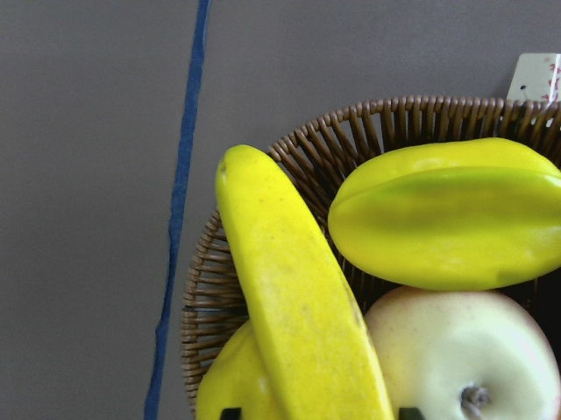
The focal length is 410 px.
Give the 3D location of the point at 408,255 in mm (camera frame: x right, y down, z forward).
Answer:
(51, 19, 165)

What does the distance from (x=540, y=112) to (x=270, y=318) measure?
0.147 m

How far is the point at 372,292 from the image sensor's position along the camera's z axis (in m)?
0.218

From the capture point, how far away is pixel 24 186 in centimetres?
29.5

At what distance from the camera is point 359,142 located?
20.6 cm

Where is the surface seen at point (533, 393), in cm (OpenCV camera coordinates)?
(8.9, 6.6, 14.3)

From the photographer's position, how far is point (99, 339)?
27.5 cm

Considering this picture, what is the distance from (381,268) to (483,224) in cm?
4.3

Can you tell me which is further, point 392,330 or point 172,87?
point 172,87

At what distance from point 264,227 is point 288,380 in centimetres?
5.3

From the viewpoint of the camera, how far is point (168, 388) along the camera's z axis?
26.1 cm

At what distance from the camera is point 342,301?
0.445ft

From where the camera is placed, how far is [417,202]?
16.2 cm

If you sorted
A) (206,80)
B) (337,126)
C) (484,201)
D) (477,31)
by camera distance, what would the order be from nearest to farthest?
(484,201) < (337,126) < (477,31) < (206,80)

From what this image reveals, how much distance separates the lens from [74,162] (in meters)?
0.286

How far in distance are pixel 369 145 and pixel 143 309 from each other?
179mm

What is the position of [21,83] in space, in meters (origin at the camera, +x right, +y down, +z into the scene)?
(-0.194, -0.093, 0.301)

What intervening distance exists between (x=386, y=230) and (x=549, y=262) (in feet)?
0.208

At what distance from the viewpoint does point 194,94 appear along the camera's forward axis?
0.877 feet

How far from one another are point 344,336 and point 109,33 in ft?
0.873

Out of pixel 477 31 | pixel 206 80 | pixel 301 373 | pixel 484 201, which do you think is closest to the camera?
pixel 301 373

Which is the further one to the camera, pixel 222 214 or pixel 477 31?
pixel 477 31
